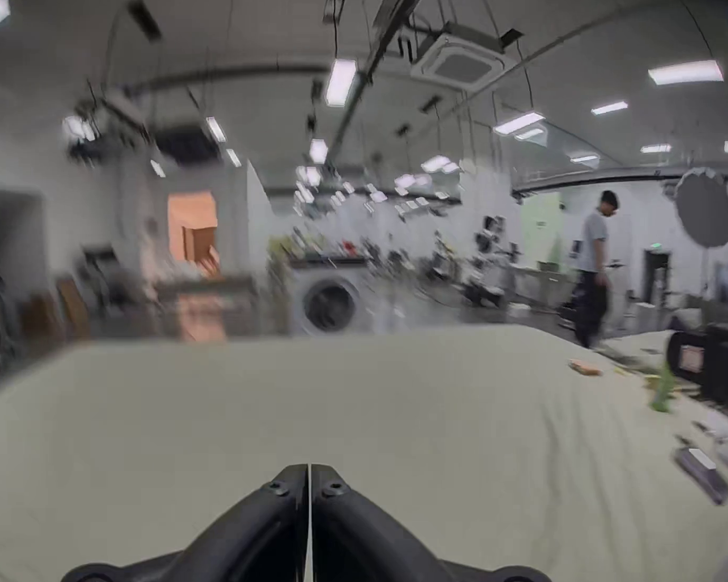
Q: If you measured from the camera, would pixel (497, 106) or pixel (306, 335) be closer?
(A) pixel (497, 106) (B) pixel (306, 335)
A: (B) pixel (306, 335)
Q: What's the spatial distance between pixel (306, 335) and pixel (360, 301)?
(A) 0.9 m (B) 0.5 m
A: (B) 0.5 m
Q: Tell me how far into the scene pixel (196, 203) sits, measured from the camera.
(A) 13.3 m (B) 62.9 m (C) 29.0 m (D) 6.2 m
A: (D) 6.2 m
Q: Depth to pixel (512, 228), please.
(A) 7.0 m (B) 11.1 m
A: (A) 7.0 m
Q: In terms of distance from the camera, does pixel (250, 424) exceed pixel (360, 301)?
(A) Yes (B) No
A: (B) No
Q: If you measured straight from pixel (497, 106) to pixel (512, 228) with a ruler, what would you get?
(A) 3.4 m (B) 10.3 m (C) 17.9 m (D) 5.9 m
A: (A) 3.4 m
